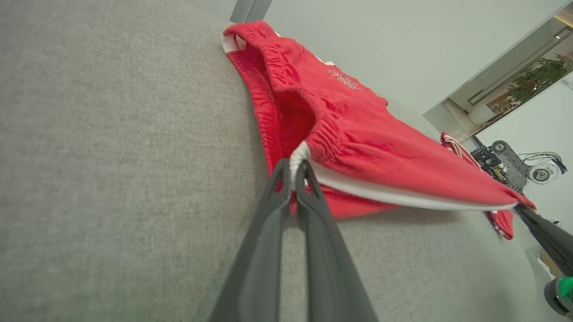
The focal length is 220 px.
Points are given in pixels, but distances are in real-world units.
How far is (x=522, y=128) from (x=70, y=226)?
4248mm

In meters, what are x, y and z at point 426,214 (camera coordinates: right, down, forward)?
(0.153, 0.066, 0.236)

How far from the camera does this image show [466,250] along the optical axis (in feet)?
0.825

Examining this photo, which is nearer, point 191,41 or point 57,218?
point 57,218

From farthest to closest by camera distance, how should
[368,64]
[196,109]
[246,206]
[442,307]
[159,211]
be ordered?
[368,64]
[442,307]
[196,109]
[246,206]
[159,211]

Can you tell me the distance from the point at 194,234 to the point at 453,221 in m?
0.308

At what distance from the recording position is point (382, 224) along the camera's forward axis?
7.22 inches

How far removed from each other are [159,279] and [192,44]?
0.592ft

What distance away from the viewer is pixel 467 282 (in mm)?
215

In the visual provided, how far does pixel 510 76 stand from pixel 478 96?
0.514m

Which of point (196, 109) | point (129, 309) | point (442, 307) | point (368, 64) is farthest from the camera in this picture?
point (368, 64)

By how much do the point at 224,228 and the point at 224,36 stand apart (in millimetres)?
181

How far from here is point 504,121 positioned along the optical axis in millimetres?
2991

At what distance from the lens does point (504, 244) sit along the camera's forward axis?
14.22 inches

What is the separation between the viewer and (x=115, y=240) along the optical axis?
8.5 centimetres

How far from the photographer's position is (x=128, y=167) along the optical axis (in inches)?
4.04

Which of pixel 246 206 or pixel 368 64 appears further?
pixel 368 64

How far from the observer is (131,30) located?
158 mm

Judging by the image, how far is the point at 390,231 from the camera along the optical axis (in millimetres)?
184

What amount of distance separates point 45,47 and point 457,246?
1.281 ft

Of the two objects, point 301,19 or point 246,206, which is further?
point 301,19

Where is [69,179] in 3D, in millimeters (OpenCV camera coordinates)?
(-91, 11, 88)

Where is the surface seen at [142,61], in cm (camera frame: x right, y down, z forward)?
(-9.8, -6.3, 14.5)
